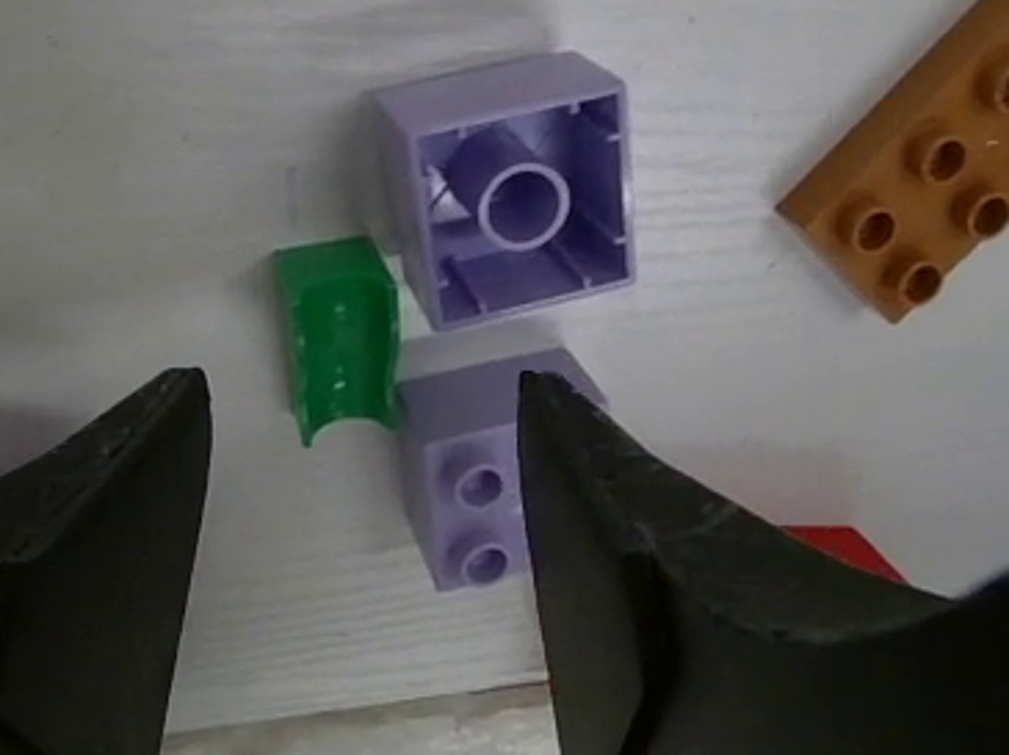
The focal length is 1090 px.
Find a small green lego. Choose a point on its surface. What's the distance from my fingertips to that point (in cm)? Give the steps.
Where the fingertips would meet: at (355, 393), depth ≈ 14.9 cm
Small green lego: at (338, 289), depth ≈ 16.4 cm
Forward = object depth − fingertip depth = 16.4 − 14.9 = 1.5 cm
Right of the fingertips ≈ -0.3 cm
Down from the fingertips ≈ -1.4 cm
Straight-line distance = √(forward² + right² + down²) = √(1.5² + (-0.3)² + (-1.4)²) = 2.1 cm
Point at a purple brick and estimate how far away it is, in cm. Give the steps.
Position in the image: (504, 161)
Opposite edges: (489, 68), (542, 306)
Apparent size = √((542 − 489)² + (306 − 68)²) = 244 px
Real size ≈ 3.5 cm
Depth = focal length × real size ÷ apparent size = 1090 × 3.5 ÷ 244 = 15.6 cm
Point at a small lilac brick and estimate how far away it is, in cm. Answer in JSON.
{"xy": [460, 413], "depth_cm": 17.4}
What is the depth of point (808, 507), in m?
0.221
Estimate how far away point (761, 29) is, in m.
0.173
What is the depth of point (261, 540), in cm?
19.1
